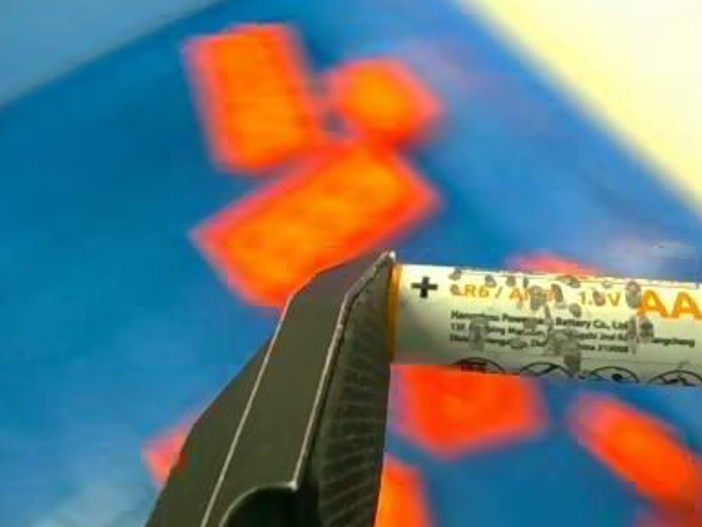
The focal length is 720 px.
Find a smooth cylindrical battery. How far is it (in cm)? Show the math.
Location: (620, 329)
Edges: (567, 377), (573, 276)
Span in pixels = √((573 - 567)² + (377 - 276)²) = 101 px
Actual span ≈ 1.3 cm
Depth = focal length · actual span / span in pixels = 720 · 1.3 / 101 = 9.3 cm
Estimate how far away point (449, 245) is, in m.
0.218
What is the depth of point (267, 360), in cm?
7.1
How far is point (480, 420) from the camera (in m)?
0.192
